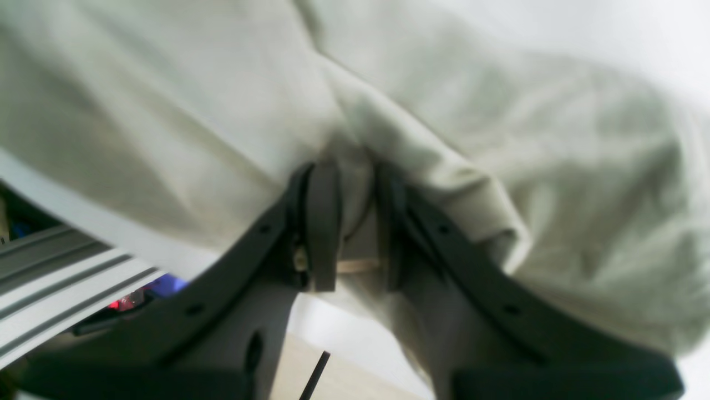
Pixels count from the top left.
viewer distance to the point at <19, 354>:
0.22 m
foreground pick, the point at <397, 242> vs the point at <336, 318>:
The point at <397, 242>
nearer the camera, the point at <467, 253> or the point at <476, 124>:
The point at <467, 253>
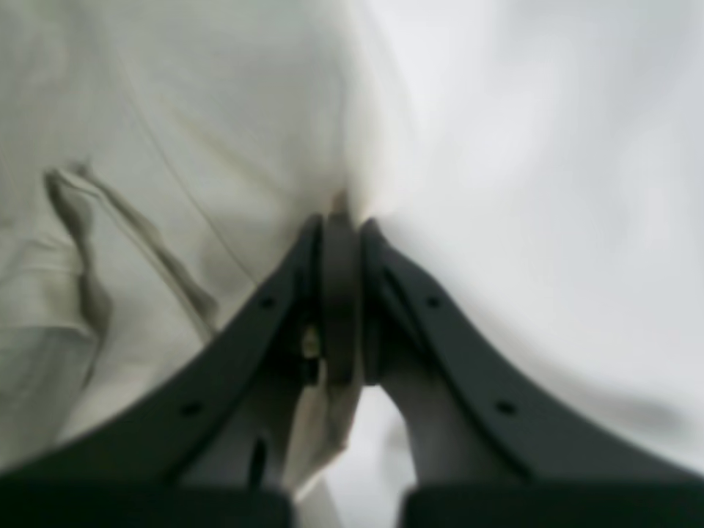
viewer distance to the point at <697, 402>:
0.10 m
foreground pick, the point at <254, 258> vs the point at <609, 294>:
The point at <609, 294>
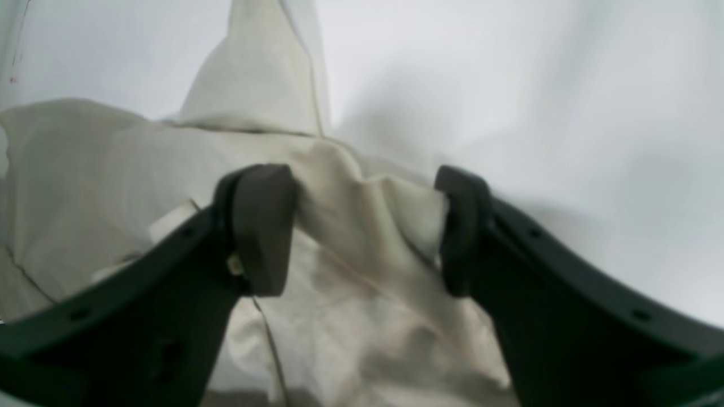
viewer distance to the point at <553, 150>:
0.11 m
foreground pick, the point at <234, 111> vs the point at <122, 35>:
The point at <234, 111>
